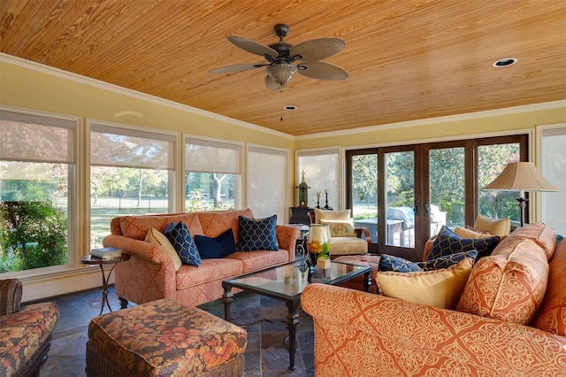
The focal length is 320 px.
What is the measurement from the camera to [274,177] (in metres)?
6.34

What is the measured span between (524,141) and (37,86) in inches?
242

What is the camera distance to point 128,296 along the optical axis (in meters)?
3.08

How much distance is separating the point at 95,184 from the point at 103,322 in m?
2.62

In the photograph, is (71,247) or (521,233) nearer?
(521,233)

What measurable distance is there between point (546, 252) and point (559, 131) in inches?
140

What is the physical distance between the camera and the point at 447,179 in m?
5.14

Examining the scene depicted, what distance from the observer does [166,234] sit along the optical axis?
3197 millimetres

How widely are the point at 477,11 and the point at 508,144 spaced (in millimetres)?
3212

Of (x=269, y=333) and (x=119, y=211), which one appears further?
(x=119, y=211)

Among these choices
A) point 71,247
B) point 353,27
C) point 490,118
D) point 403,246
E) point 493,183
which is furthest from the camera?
point 403,246

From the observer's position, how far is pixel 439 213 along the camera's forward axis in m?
5.22

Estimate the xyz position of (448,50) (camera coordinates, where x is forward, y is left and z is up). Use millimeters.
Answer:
(2744, -1438, 1200)

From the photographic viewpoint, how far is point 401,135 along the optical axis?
548cm

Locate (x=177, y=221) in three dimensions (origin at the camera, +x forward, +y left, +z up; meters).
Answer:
(3.48, 1.16, -0.36)

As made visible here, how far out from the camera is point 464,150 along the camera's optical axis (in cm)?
495

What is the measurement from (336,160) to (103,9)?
185 inches

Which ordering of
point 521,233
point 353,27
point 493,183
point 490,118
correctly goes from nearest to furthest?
point 521,233 < point 353,27 < point 493,183 < point 490,118

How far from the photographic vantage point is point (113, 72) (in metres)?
3.43

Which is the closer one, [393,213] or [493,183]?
[493,183]

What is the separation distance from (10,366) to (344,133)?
5.61 m

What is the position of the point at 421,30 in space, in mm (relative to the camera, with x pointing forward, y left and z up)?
(2449, -1071, 1222)

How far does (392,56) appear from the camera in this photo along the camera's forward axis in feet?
9.50
